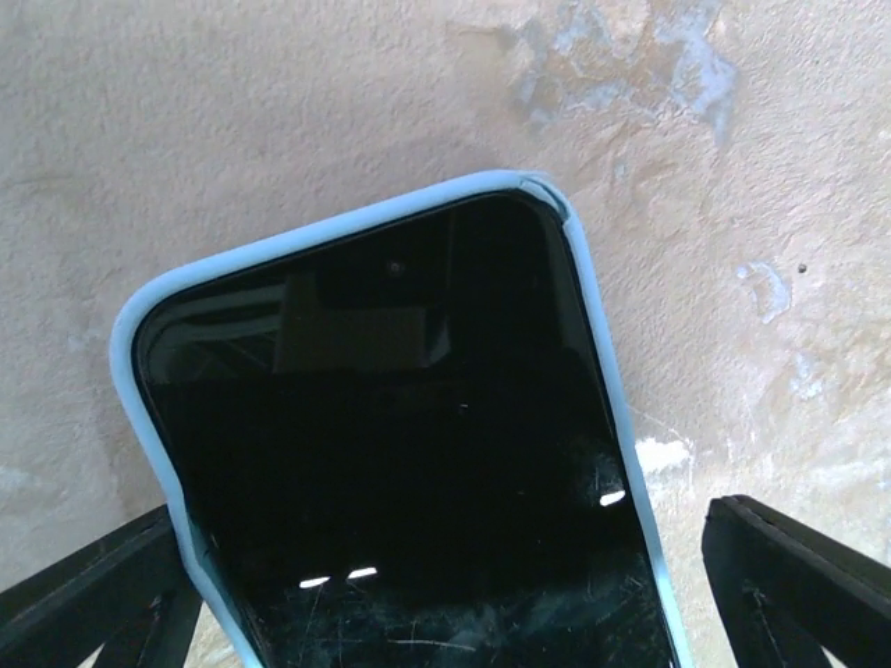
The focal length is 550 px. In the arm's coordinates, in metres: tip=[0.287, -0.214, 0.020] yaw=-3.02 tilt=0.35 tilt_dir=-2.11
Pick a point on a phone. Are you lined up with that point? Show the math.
Phone: at (372, 400)
Spot straight below the gripper: (450, 517)
Error right in the image: about -0.013 m
Error up in the image: about 0.023 m
Image right, in the arm's axes = (cos(yaw), sin(yaw)) = (cos(-3.02), sin(-3.02)) = (-0.993, -0.121)
Image up, in the arm's axes = (-sin(yaw), cos(yaw)) = (0.121, -0.993)
Move = error right * image right + error up * image up = -0.013 * (-0.993, -0.121) + 0.023 * (0.121, -0.993) = (0.016, -0.021) m
Goal = tip + move = (0.287, -0.214) + (0.016, -0.021) = (0.303, -0.235) m
Length of the move = sqrt(0.016^2 + (-0.021)^2) = 0.026 m
Lined up (within 0.02 m)? 0.026 >= 0.02, so no
